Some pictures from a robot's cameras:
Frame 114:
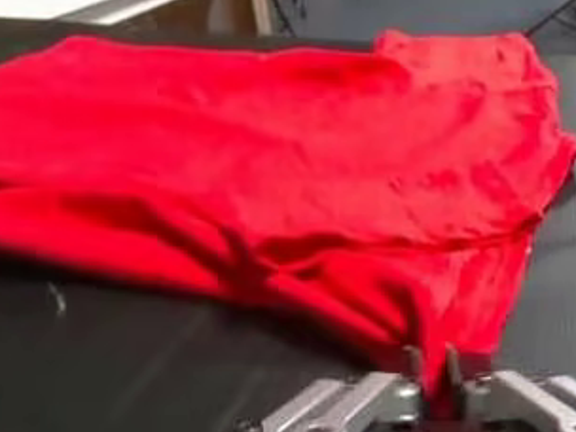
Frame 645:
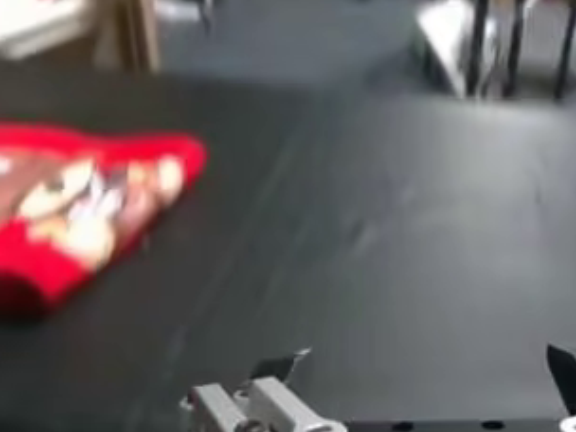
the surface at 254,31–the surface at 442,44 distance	1622 mm
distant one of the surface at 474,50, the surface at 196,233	the surface at 474,50
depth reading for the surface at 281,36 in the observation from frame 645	4294 mm
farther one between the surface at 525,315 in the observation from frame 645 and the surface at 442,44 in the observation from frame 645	the surface at 442,44 in the observation from frame 645
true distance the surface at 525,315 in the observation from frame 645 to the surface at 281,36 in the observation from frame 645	4102 mm
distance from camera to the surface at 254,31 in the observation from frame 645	4425 mm
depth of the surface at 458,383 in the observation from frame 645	349 mm
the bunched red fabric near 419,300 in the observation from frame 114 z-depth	256 mm
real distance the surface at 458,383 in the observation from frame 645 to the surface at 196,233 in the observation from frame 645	239 mm
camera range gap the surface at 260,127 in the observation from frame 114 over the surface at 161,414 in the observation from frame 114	186 mm
